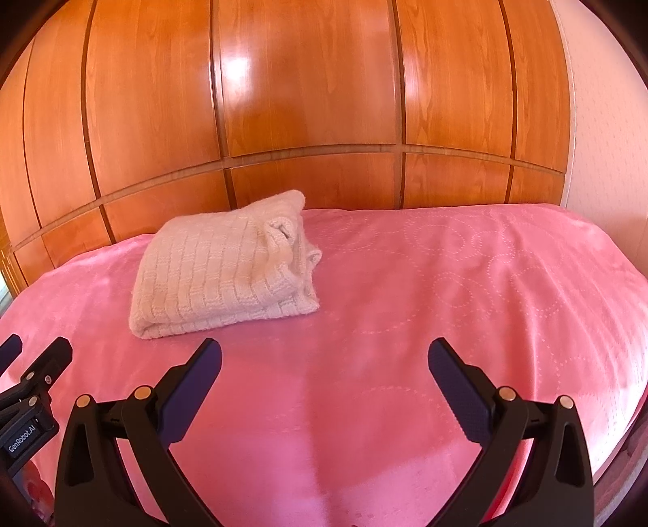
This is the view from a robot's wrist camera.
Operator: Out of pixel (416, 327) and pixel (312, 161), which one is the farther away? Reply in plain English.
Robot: It's pixel (312, 161).
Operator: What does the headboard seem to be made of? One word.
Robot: Wood
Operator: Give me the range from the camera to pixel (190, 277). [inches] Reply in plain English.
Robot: Somewhere near 10.1 in.
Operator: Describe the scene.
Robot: A folded, cream-coloured knitted item lies on a bed covered with a shiny pink sheet. Behind the bed is a glossy brown panelled headboard, with a pale wall to the right. Black gripper jaws reach in from the bottom of the view.
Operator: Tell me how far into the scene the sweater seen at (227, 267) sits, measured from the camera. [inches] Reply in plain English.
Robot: 10.4 in or so.
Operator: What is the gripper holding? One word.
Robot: Nothing
